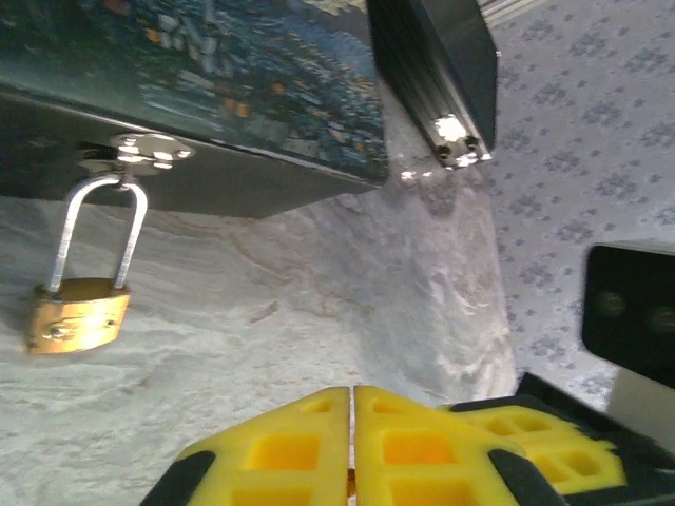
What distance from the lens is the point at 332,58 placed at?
18.1cm

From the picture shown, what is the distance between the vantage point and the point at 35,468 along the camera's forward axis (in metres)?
0.144

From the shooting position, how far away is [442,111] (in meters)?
0.416

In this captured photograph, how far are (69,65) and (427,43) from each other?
33.3 cm

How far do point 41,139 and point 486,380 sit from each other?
1.648 ft

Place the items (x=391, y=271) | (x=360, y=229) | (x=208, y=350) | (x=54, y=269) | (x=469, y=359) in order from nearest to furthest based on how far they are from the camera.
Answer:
1. (x=54, y=269)
2. (x=208, y=350)
3. (x=360, y=229)
4. (x=391, y=271)
5. (x=469, y=359)

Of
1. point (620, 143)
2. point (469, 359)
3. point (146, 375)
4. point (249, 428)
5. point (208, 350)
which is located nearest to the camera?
point (249, 428)

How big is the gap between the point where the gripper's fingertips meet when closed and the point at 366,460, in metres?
0.032

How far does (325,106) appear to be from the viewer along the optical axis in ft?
0.561

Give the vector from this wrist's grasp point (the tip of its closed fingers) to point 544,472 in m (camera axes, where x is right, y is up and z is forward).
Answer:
(0.051, -0.022, 0.013)

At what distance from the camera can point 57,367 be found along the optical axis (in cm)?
15.4

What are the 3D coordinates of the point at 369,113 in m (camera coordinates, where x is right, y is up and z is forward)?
(0.013, 0.068, 0.200)

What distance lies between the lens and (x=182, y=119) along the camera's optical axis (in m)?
0.116

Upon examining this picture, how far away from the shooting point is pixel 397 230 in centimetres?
38.2

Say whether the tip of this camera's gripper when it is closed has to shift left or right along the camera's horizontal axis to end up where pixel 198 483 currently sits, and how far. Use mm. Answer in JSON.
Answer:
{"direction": "left", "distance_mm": 21}

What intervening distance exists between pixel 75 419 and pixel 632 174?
0.711 metres

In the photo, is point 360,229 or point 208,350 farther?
point 360,229

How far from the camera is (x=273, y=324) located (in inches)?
9.62

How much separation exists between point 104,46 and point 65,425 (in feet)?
0.442

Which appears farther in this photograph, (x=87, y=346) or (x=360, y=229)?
(x=360, y=229)

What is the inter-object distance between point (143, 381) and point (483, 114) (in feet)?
1.337

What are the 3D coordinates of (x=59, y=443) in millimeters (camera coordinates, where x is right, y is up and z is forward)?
(-105, -70, 151)

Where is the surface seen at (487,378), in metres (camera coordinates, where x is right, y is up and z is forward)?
(0.177, -0.153, 0.504)

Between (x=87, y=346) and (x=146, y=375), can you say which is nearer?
(x=87, y=346)

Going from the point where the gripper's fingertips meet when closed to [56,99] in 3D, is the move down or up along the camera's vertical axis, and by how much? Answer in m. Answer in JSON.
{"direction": "up", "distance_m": 0.069}

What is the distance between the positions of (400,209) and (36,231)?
295 mm

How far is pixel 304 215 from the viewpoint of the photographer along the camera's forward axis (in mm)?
282
